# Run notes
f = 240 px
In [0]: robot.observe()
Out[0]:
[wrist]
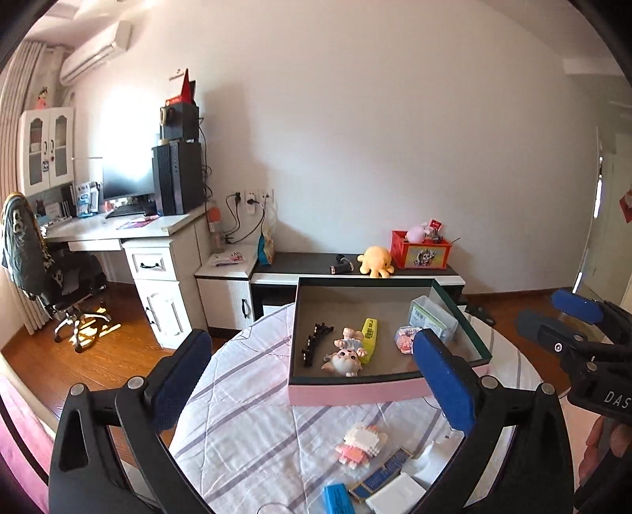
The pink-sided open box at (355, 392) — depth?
About 25.7 centimetres from the camera.
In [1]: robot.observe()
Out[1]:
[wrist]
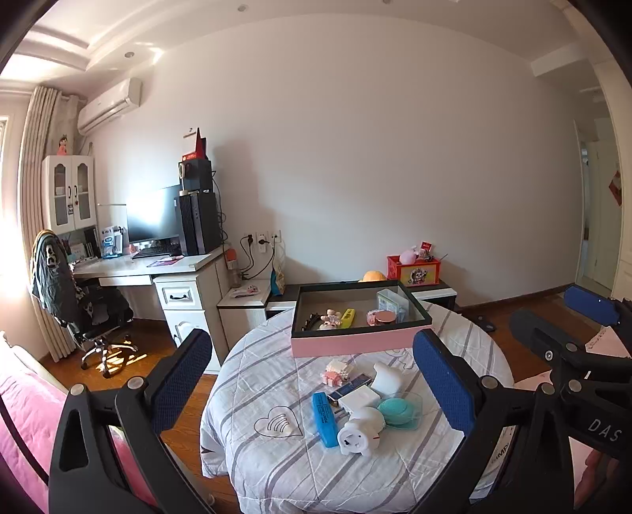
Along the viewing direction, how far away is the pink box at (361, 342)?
44.0 centimetres.
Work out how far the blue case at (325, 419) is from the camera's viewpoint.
It's 28.1 centimetres away.
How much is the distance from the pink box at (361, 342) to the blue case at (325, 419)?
They're about 18.7 centimetres apart.
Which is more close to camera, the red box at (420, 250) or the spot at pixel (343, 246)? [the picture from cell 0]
Pretty sure it's the red box at (420, 250).
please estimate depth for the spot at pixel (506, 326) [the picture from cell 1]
It's 144.6 centimetres away.
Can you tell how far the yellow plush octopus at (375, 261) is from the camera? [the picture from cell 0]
I'd estimate 122.6 centimetres.
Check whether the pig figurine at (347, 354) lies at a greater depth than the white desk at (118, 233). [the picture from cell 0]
no
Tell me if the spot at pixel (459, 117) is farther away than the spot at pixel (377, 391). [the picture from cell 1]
yes
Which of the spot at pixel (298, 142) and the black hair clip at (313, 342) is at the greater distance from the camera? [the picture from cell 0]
the spot at pixel (298, 142)
